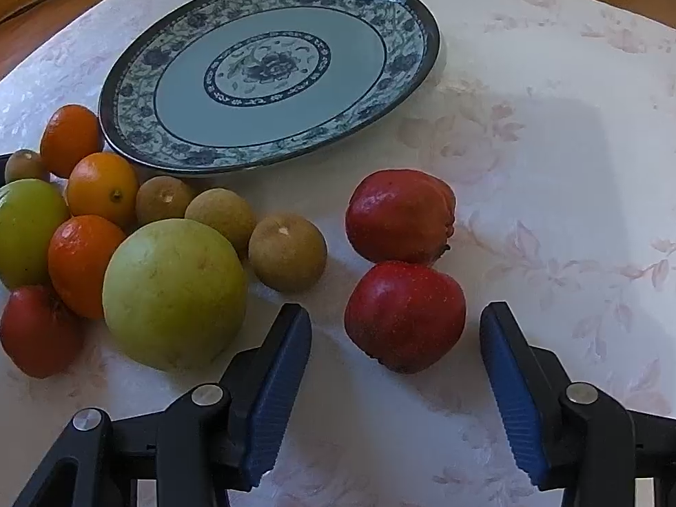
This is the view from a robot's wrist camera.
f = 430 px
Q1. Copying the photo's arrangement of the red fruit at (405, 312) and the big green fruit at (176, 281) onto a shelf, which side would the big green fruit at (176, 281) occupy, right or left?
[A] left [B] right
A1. A

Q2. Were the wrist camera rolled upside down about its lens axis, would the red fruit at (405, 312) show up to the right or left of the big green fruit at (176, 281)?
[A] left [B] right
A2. A

